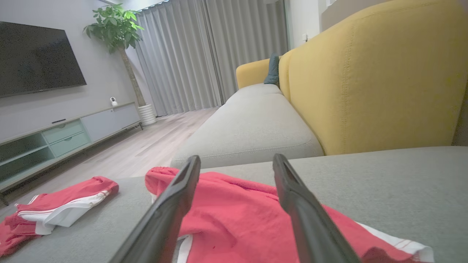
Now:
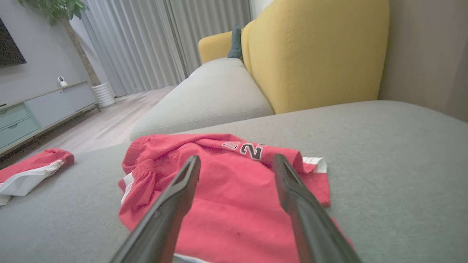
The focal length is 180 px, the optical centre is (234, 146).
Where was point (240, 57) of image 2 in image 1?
[277, 84]
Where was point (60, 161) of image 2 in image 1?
[106, 192]
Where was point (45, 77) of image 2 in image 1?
[100, 97]
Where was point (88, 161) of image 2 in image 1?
[132, 193]
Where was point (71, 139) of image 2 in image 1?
[115, 154]
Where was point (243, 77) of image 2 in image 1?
[283, 106]
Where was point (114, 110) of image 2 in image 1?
[154, 129]
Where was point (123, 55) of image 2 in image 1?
[167, 80]
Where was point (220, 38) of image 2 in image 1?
[258, 65]
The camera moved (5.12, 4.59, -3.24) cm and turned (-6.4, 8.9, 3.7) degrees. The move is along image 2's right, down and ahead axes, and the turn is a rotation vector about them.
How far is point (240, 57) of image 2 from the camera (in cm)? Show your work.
Same point in image 1: (277, 84)
Lens distortion: small
With the camera's turn undone = (277, 84) rotated by (6.4, -8.9, -3.7) degrees = (245, 60)
Parallax in x = 245 - 240 = 5 px, too small to triangulate
Depth ~ 223.3 cm
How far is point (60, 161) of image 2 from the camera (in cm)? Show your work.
Same point in image 1: (106, 192)
Lens distortion: too large to triangulate
Depth ~ 39.5 cm
